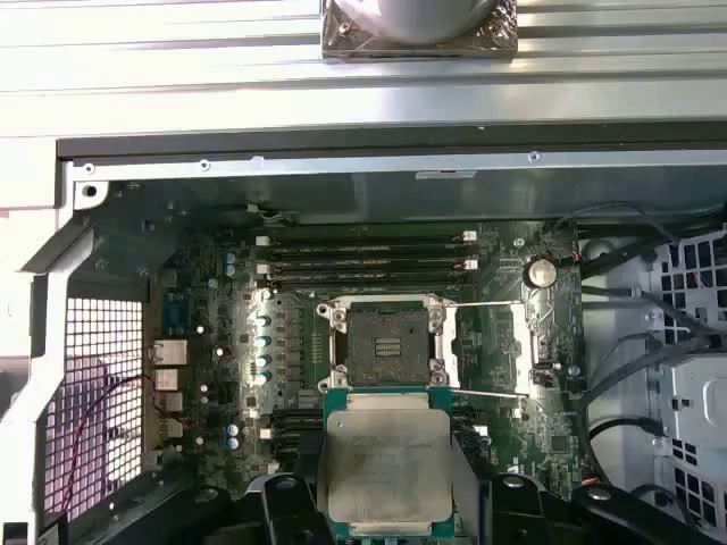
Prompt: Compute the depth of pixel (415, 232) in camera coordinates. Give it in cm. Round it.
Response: Around 33 centimetres.

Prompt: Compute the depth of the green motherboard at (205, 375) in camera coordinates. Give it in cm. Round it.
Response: Around 33 centimetres.

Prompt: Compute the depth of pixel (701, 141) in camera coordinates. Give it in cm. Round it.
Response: Around 18 centimetres.

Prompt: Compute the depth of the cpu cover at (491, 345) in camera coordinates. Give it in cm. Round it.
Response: Around 33 centimetres.

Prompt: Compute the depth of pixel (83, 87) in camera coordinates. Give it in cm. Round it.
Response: Around 37 centimetres.

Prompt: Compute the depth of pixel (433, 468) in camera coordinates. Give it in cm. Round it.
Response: Around 15 centimetres.

